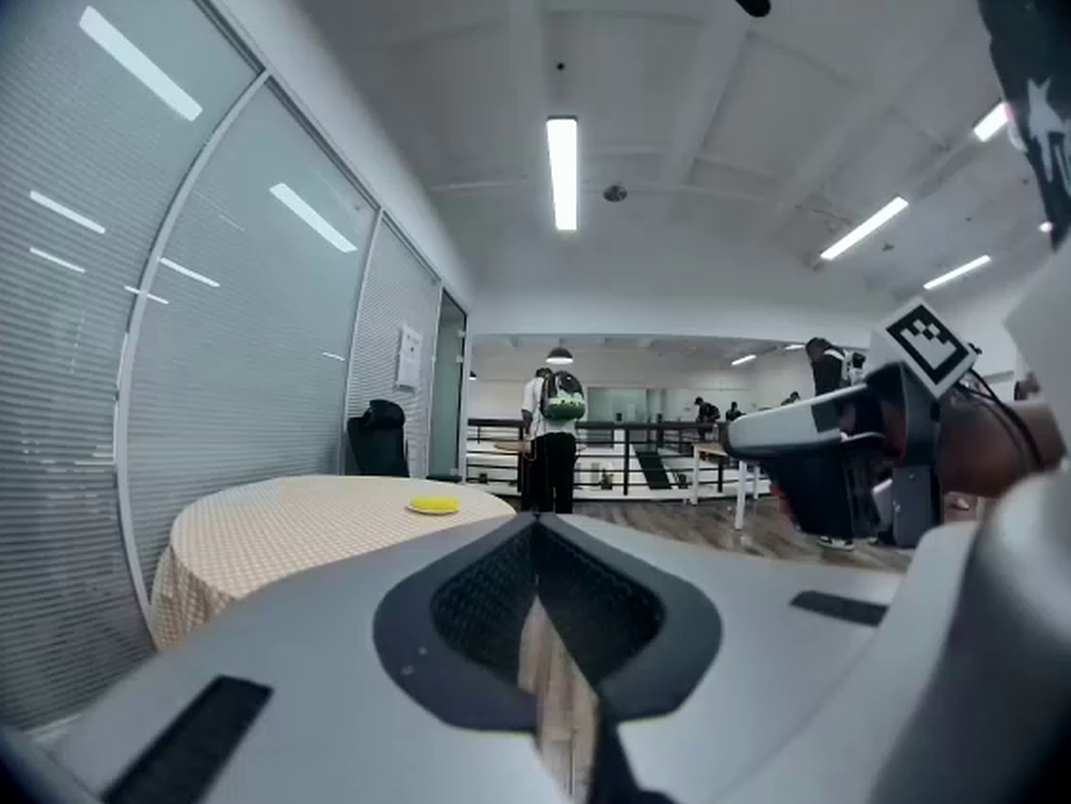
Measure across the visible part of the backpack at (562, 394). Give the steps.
Physical size ≈ 36.0 cm
Endpoints: (562, 372), (562, 420)
Size in the image = 420 - 372 = 48 px
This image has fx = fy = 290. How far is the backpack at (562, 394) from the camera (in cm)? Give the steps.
Depth = focal length × physical size / size in the image = 290 × 36.0 / 48 = 217.5 cm
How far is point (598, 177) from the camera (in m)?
2.71
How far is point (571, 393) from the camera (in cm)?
211.8
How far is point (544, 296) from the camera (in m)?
3.55
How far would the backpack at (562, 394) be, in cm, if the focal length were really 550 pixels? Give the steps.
Depth = focal length × physical size / size in the image = 550 × 36.0 / 48 = 412.5 cm
